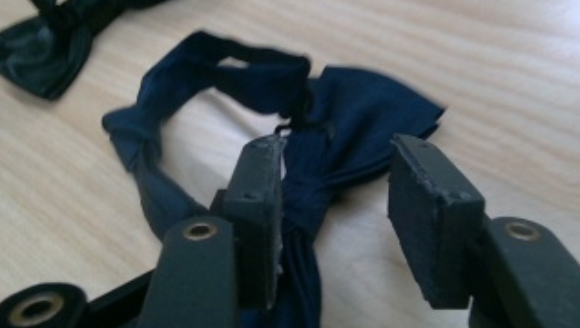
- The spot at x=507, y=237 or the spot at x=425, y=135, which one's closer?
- The spot at x=507, y=237.
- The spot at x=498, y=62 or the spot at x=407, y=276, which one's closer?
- The spot at x=407, y=276.
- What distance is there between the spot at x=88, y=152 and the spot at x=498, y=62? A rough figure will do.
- ~16 centimetres.
